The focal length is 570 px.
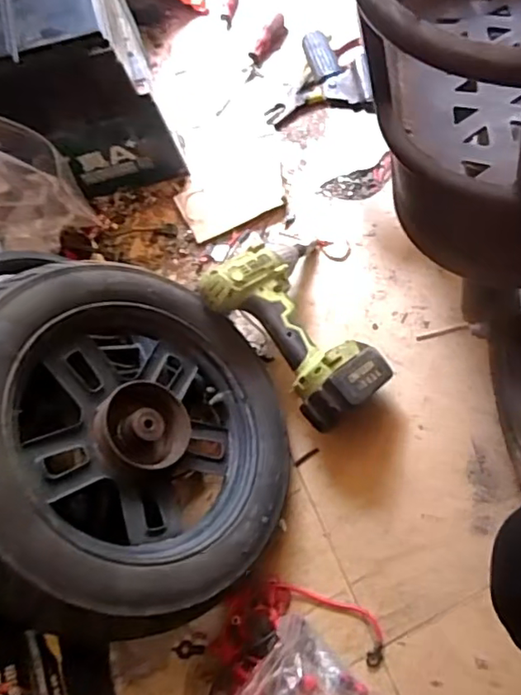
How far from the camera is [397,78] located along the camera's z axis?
0.899ft

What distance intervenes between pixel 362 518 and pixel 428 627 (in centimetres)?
13.9

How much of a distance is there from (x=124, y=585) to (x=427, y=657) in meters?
0.34

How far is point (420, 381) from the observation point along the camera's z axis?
2.403 ft

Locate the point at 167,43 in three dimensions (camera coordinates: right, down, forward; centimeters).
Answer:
(-14.7, -53.4, 103.0)

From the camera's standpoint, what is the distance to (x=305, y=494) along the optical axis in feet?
2.33

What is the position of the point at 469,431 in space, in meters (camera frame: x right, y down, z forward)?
(0.274, 0.107, 0.698)

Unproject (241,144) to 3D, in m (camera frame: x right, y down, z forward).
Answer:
(-0.018, -0.327, 0.927)

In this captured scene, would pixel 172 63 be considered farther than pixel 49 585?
Yes

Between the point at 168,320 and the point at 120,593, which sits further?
the point at 168,320

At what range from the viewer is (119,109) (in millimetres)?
787

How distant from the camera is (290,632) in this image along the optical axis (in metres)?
0.62

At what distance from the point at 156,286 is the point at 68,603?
1.074 ft

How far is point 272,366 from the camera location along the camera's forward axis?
0.78 m

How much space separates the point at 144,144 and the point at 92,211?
0.12 metres

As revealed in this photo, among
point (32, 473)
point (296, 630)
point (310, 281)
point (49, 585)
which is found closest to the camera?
point (49, 585)

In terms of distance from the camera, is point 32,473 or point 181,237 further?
point 181,237

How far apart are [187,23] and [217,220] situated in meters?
0.42

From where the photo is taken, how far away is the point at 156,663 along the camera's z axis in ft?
2.23

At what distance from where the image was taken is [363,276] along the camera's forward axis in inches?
31.73

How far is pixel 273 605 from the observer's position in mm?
662

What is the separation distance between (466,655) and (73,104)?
2.649 feet

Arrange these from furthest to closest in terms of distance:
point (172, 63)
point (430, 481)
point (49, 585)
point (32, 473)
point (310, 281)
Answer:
point (172, 63) > point (310, 281) > point (430, 481) > point (32, 473) > point (49, 585)
